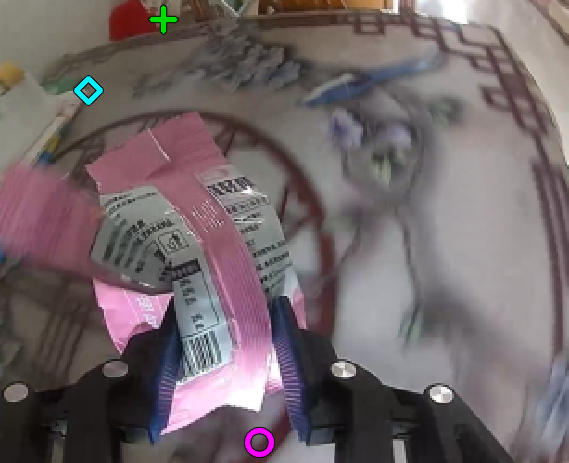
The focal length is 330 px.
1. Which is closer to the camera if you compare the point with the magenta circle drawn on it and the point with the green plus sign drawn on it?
point with the magenta circle drawn on it
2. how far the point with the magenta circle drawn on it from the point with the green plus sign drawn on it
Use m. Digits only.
1.000
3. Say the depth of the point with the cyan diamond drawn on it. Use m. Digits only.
0.437
